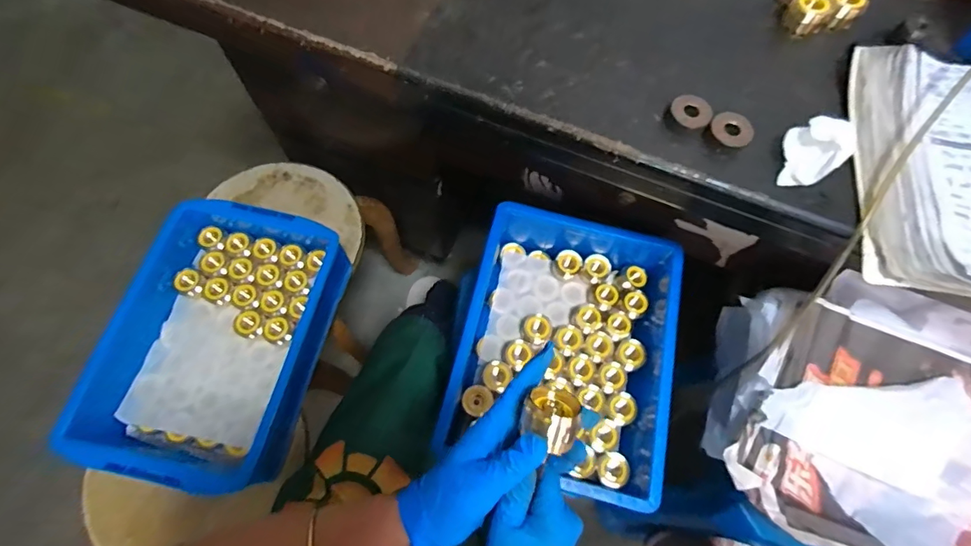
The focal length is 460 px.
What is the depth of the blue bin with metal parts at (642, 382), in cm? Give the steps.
Opposite edges: (632, 231), (567, 493)
True size ≈ 36.8 cm
Size in pixels = √((632 − 567)² + (493 − 231)²) = 270 px
Depth = focal length × true size / size in pixels = 460 × 36.8 / 270 = 62.7 cm
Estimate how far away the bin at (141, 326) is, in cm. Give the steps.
Opposite edges: (254, 207), (156, 484)
True size ≈ 40.7 cm
Size in pixels = √((254 − 156)² + (484 − 207)²) = 294 px
Depth = focal length × true size / size in pixels = 460 × 40.7 / 294 = 63.7 cm
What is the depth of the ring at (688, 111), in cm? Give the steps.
Opposite edges: (670, 111), (713, 111)
True size ≈ 4.3 cm
Size in pixels = 713 − 670 = 43 px
Depth = focal length × true size / size in pixels = 460 × 4.3 / 43 = 46.0 cm
